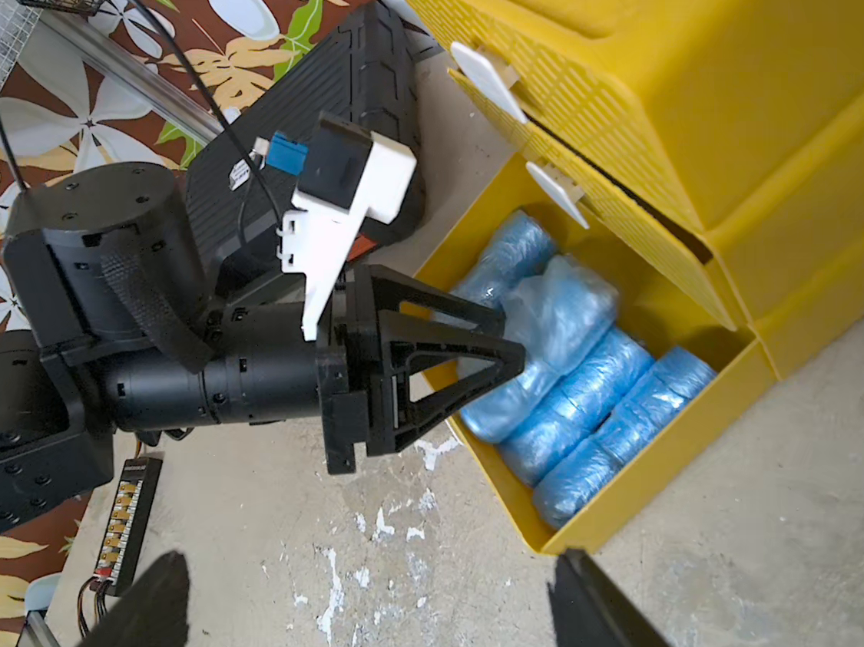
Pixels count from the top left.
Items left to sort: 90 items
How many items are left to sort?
There are 90 items left to sort.
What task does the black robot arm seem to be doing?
Handling wrapped items at a drawer
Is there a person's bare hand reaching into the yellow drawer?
No
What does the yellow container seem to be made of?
Plastic
Can u tell how long the packed rolls at pixel [590, 384] is
Maybe 0.093m.
